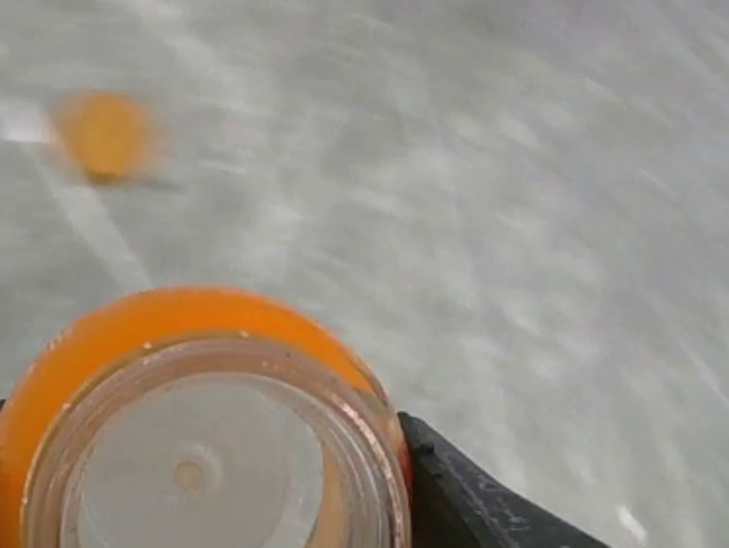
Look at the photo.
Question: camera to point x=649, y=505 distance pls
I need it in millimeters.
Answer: 515 mm

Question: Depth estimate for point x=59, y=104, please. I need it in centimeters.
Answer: 37 cm

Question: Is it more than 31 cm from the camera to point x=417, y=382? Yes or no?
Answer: yes

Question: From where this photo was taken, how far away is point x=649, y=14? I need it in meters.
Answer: 0.63 m

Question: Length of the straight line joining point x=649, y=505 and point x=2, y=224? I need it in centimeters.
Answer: 40 cm

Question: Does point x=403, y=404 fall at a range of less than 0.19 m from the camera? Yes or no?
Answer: no

